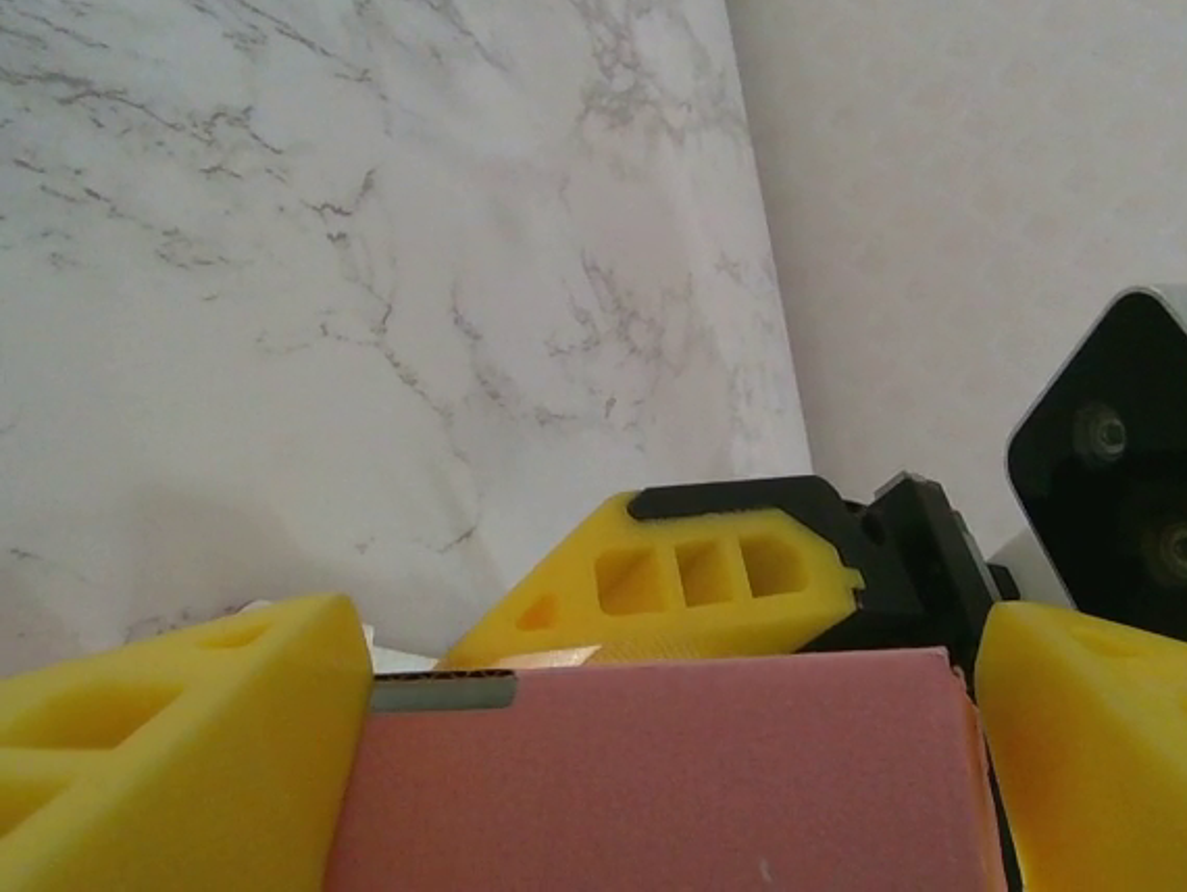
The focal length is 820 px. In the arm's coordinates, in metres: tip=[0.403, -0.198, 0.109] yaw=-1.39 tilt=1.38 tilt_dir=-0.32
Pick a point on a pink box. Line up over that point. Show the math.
Pink box: pixel (667, 778)
Spot straight below the gripper: (447, 659)
Error right in the picture ≈ -0.013 m, ignoring height (the point only appears right of the landing spot because of the viewpoint)
Error up in the picture ≈ -0.015 m
Picture right, in the arm's axes = (cos(yaw), sin(yaw)) = (cos(-1.39), sin(-1.39)) = (0.180, -0.984)
Picture up, in the arm's axes = (-sin(yaw), cos(yaw)) = (0.984, 0.180)
Move = error right × picture right + error up × picture up = -0.013 × (0.180, -0.984) + (-0.015) × (0.984, 0.180) = (-0.017, 0.010) m
Target = tip + move = (0.403, -0.198) + (-0.017, 0.010) = (0.386, -0.188) m
Distance to move = √((-0.017)² + 0.010²) = 0.01972 m
Lined up before the move (within 0.02 m)? 0.01972 < 0.02, so yes
